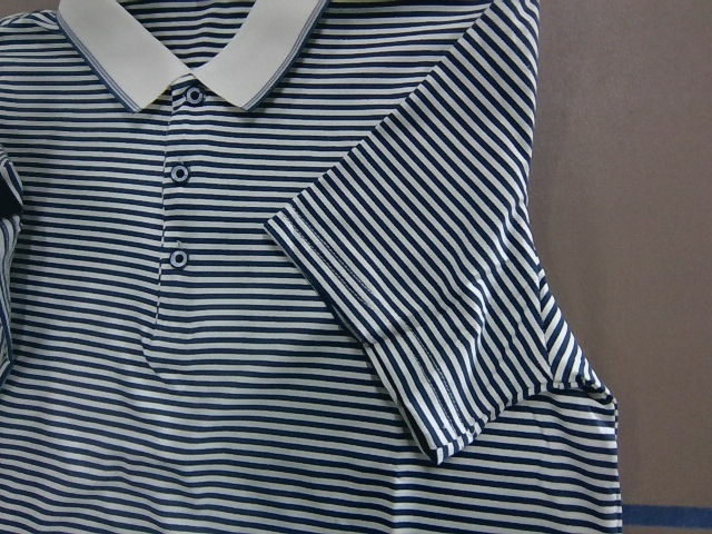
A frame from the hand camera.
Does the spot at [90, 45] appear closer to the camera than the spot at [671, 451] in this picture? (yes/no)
No

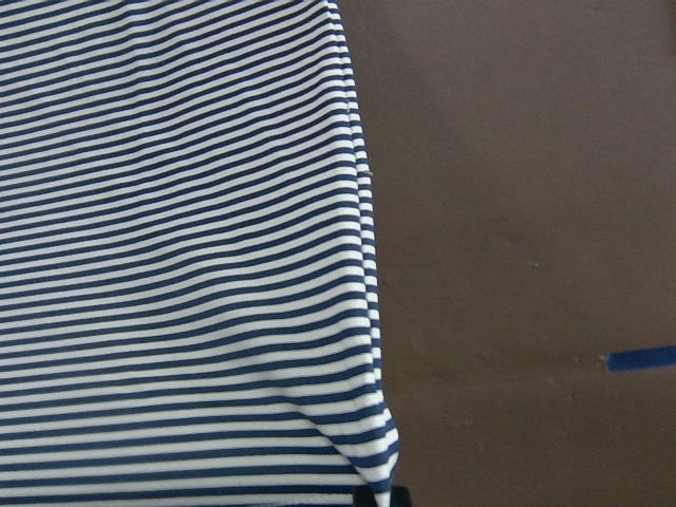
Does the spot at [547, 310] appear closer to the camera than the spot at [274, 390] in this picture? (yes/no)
No

